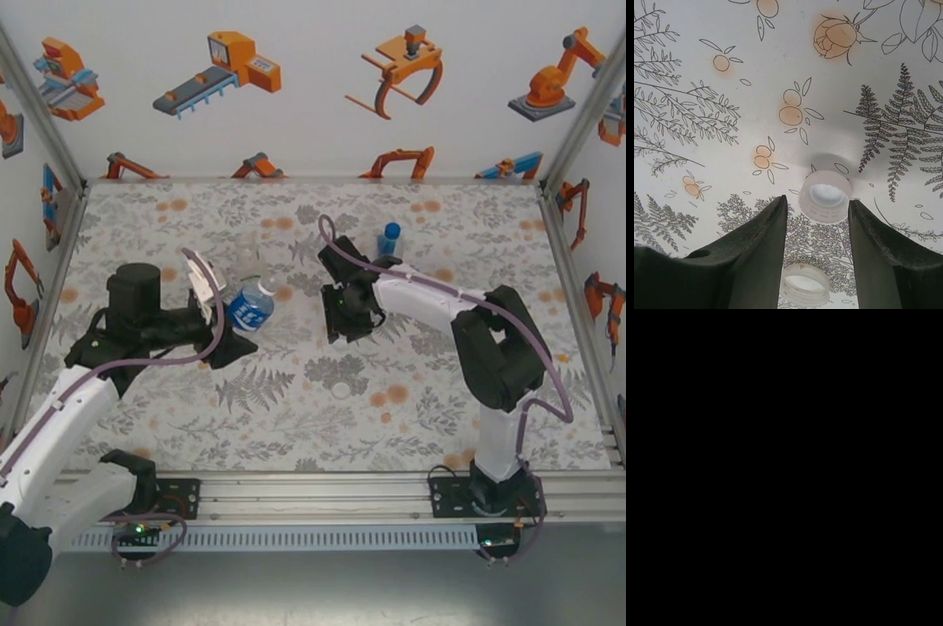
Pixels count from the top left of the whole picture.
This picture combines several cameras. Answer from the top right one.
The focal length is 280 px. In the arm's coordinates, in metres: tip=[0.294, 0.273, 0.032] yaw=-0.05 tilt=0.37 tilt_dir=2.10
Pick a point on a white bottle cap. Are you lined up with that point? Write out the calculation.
White bottle cap: at (826, 196)
Where the gripper would land: (822, 186)
Gap right in the image ≈ 0.002 m
Gap up in the image ≈ -0.007 m
Image right, in the arm's axes = (cos(yaw), sin(yaw)) = (cos(-0.05), sin(-0.05)) = (0.999, -0.050)
Image up, in the arm's axes = (-sin(yaw), cos(yaw)) = (0.050, 0.999)
Move = gap right · image right + gap up · image up = 0.002 · (0.999, -0.050) + (-0.007) · (0.050, 0.999) = (0.002, -0.007) m
New position = tip + move = (0.294, 0.273) + (0.002, -0.007) = (0.296, 0.266) m
Distance to move = √(0.002² + (-0.007)²) = 0.007 m
Lined up (within 0.02 m)? 0.007 < 0.02, so yes
